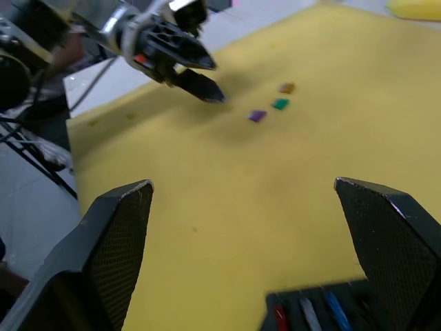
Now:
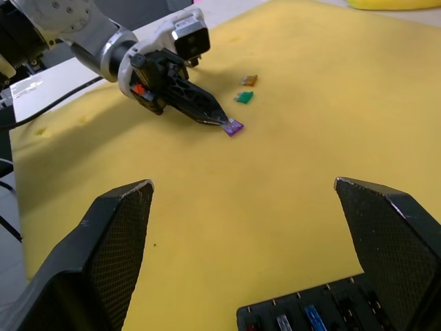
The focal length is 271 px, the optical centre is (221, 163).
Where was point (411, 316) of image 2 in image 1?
on the gripper
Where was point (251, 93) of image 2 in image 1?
[287, 100]
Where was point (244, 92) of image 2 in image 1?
[280, 99]
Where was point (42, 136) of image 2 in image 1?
[94, 127]
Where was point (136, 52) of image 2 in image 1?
moved
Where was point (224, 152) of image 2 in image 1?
[258, 153]
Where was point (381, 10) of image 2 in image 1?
[426, 20]
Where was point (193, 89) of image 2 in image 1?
moved
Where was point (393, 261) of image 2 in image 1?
on the gripper
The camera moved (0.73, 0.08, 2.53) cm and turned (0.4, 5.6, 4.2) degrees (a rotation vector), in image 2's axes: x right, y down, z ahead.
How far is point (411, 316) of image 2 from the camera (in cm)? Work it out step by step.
In image 1: it moves with the camera, so can't triangulate
Estimated depth ≈ 6.5 cm
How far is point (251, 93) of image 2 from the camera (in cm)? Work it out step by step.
In image 1: (287, 100)
Lens distortion: small
Without the rotation = (287, 100) rotated by (-0.4, -5.6, -4.2) degrees = (255, 99)
Parallax in y = 99 − 93 = 6 px, too small to triangulate
Estimated depth ≈ 31.7 cm
